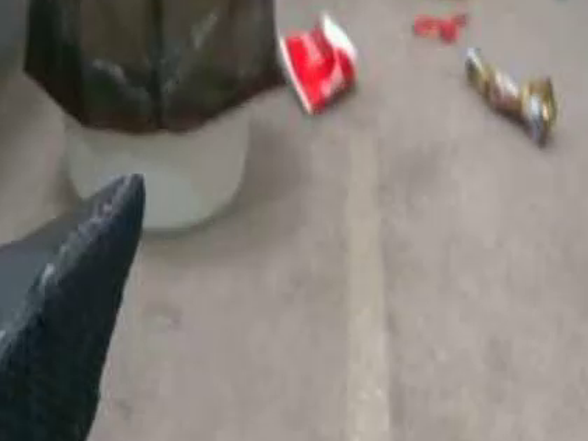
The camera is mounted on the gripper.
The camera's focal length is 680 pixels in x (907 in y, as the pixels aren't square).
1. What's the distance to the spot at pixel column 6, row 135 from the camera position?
The distance between the camera and the spot at pixel column 6, row 135 comes out to 84.3 cm.
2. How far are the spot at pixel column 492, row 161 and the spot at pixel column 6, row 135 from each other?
The estimated distance from the spot at pixel column 6, row 135 to the spot at pixel column 492, row 161 is 61.7 cm.
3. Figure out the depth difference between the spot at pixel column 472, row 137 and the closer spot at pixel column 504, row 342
With the spot at pixel column 504, row 342 set to zero depth, the spot at pixel column 472, row 137 sits at 26.1 cm.
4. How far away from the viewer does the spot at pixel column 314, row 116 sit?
The scene depth at the spot at pixel column 314, row 116 is 94.5 cm.
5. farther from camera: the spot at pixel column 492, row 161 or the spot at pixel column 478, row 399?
Out of the spot at pixel column 492, row 161 and the spot at pixel column 478, row 399, the one further from the camera is the spot at pixel column 492, row 161.
